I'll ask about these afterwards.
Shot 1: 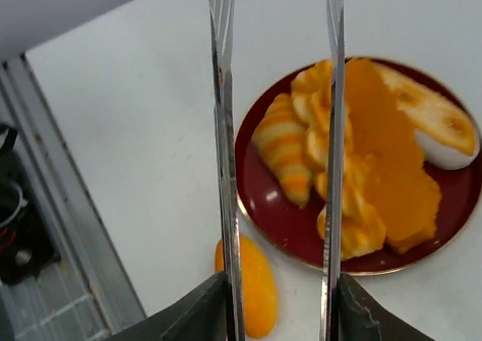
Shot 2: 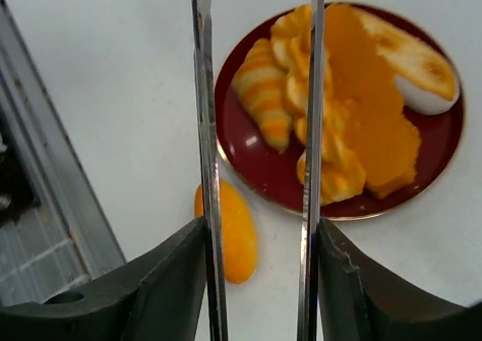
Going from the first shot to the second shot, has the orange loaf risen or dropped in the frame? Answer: risen
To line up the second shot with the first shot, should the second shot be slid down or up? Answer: down
